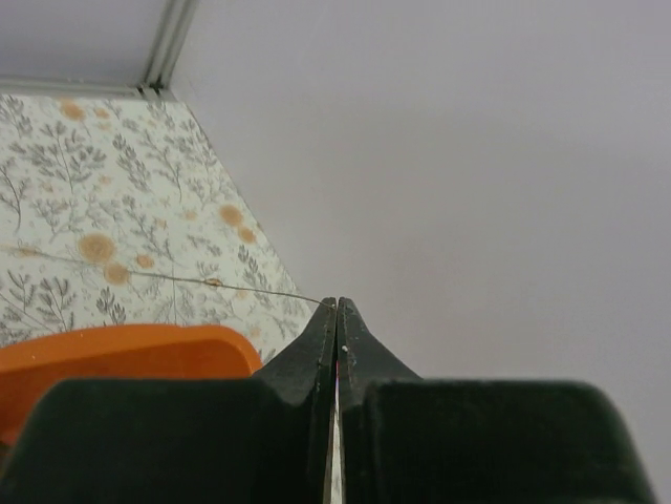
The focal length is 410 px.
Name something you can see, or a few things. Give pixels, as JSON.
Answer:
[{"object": "hair-thin wire", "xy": [215, 282]}]

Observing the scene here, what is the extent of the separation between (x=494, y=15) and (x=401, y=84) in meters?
0.112

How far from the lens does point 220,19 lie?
60.6cm

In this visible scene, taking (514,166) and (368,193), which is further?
(368,193)

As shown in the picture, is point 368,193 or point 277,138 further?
point 277,138

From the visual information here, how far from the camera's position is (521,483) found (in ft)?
0.094

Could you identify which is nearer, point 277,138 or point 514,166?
point 514,166

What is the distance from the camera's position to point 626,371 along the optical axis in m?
0.384

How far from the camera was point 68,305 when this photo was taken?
0.436m

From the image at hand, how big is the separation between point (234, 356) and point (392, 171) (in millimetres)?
273

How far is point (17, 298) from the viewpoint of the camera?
0.411m

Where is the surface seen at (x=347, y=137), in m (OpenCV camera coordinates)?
(0.010, -0.150, 0.516)

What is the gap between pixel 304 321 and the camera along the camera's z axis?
2.021ft

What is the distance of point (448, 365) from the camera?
1.666 feet

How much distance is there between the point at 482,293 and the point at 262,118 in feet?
1.292

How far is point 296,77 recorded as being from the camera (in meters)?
0.543

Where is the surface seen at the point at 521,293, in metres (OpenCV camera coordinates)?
(0.191, 0.039, 0.429)

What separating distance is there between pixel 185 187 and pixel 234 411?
2.086 feet
